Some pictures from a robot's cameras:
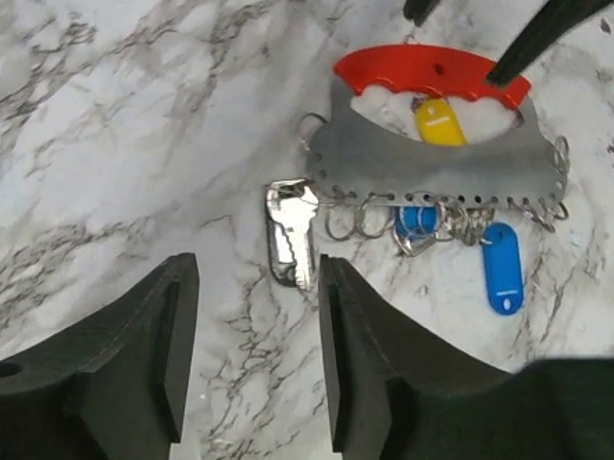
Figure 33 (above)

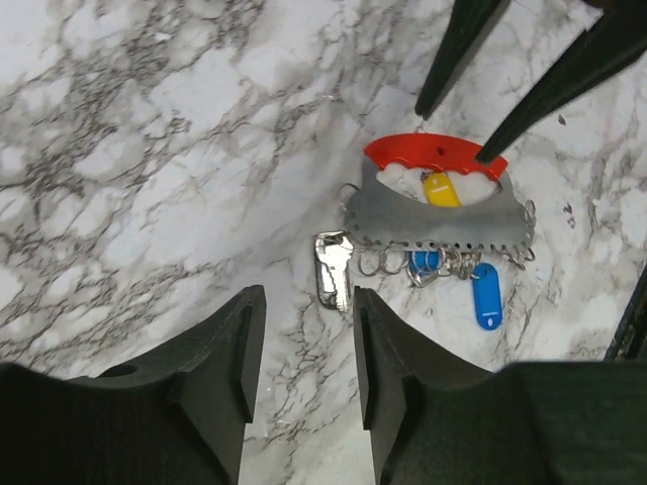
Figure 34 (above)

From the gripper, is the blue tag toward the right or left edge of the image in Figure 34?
right
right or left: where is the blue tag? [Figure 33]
right
